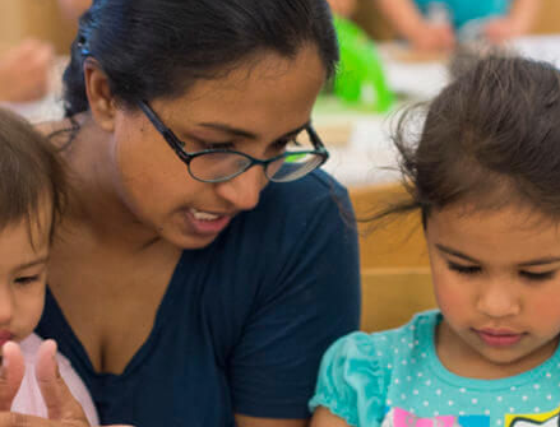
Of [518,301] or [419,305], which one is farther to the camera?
[419,305]

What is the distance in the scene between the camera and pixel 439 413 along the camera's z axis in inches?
59.4

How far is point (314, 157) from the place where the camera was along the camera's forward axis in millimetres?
1585

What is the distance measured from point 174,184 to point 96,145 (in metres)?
0.17

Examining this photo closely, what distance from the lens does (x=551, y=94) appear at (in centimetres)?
150

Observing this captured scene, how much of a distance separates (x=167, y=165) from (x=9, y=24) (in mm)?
3474

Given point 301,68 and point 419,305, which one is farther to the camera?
point 419,305

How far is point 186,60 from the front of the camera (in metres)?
1.44

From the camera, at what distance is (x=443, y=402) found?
1513 mm

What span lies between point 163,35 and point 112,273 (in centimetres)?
33

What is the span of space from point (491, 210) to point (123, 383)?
48cm

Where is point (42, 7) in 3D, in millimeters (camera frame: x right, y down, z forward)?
(-644, -561, 3625)

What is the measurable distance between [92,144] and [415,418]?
20.2 inches

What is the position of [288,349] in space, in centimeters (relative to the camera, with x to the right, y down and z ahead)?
(1, 16, 159)

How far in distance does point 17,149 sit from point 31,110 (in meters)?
1.44

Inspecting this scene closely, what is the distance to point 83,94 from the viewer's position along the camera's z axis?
5.34ft

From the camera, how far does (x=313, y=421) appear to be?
1.58 metres

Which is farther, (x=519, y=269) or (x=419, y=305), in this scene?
(x=419, y=305)

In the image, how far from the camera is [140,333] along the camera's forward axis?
1598 millimetres

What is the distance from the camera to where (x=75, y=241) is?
1.64m

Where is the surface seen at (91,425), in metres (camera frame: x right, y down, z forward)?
(-0.21, 0.24, 1.49)
